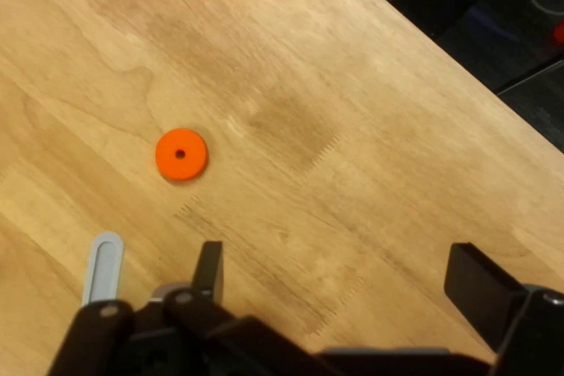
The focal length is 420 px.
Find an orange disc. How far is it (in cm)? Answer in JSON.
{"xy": [181, 152], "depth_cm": 29.9}
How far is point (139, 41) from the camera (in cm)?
30.8
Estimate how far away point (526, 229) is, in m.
0.308
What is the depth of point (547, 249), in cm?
30.8
